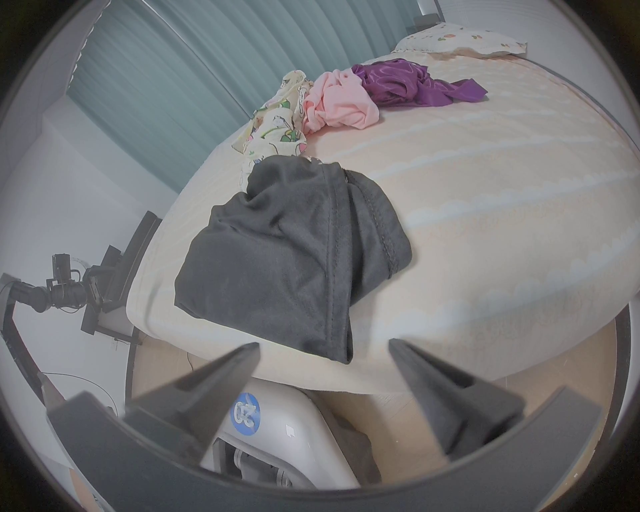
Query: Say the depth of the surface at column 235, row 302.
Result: The surface at column 235, row 302 appears at a camera distance of 15.1 centimetres.
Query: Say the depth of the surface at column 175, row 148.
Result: The surface at column 175, row 148 appears at a camera distance of 143.5 centimetres.
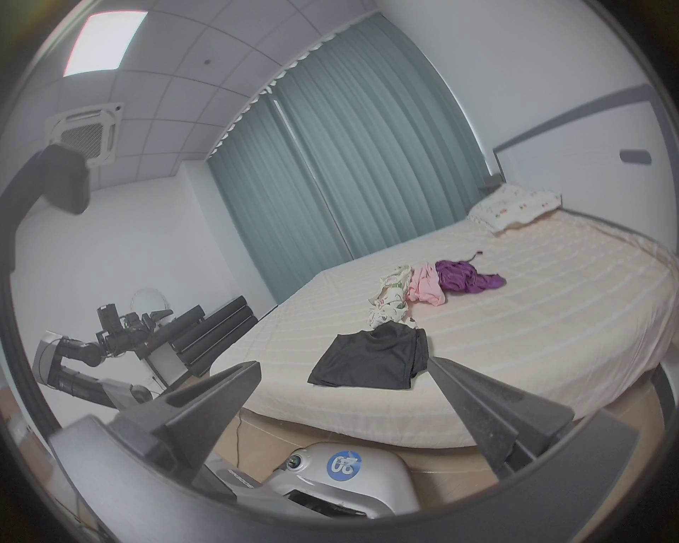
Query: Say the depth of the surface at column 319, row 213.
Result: The surface at column 319, row 213 appears at a camera distance of 212.2 centimetres.
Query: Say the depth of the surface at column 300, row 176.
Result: The surface at column 300, row 176 appears at a camera distance of 201.5 centimetres.
